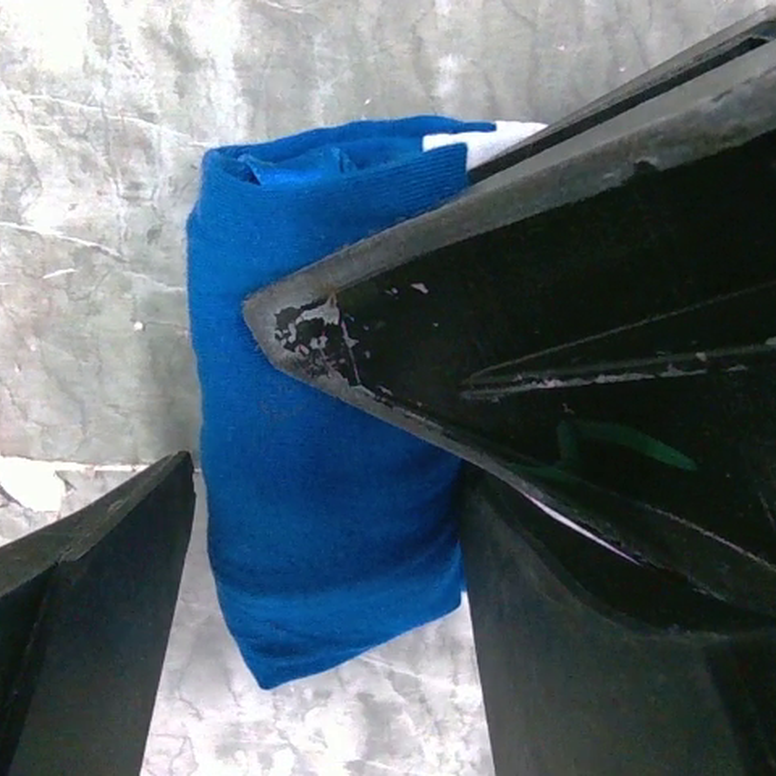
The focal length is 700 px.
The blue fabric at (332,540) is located 2.3 centimeters from the end effector's fingertips.
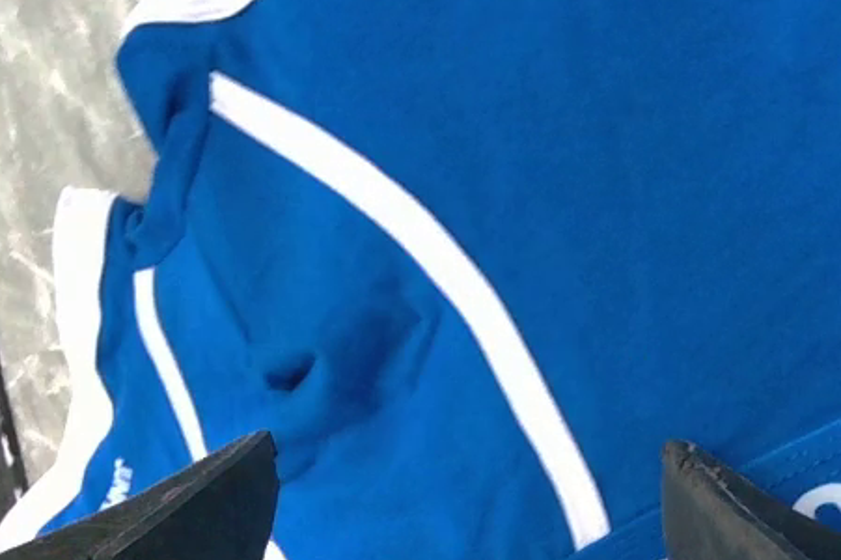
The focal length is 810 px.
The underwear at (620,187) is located 6.0 centimeters from the end effector's fingertips.
